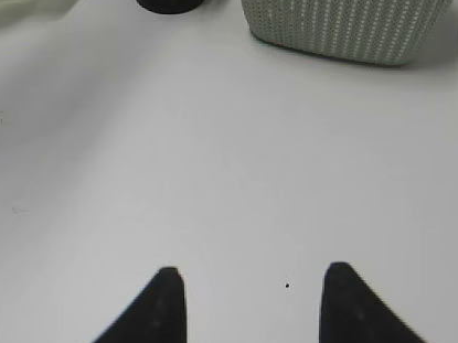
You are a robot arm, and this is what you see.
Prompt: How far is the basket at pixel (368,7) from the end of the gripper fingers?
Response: Looks like 39.0 centimeters.

